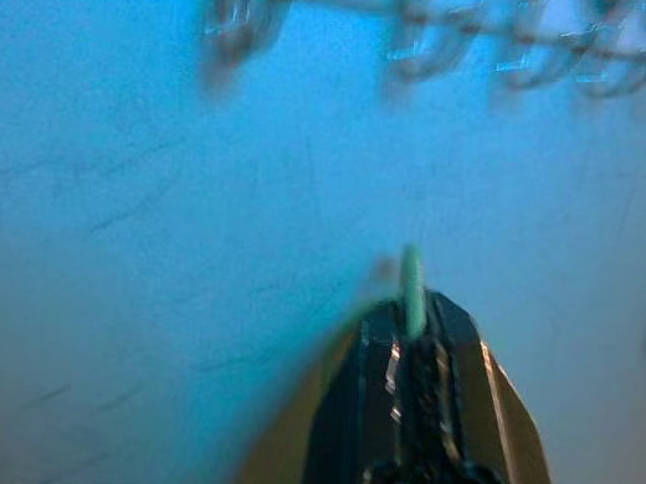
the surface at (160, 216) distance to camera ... 9 cm
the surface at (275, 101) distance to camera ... 10 cm
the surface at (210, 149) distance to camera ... 9 cm
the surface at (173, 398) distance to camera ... 10 cm
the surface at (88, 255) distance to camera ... 8 cm
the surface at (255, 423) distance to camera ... 11 cm
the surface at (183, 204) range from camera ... 9 cm
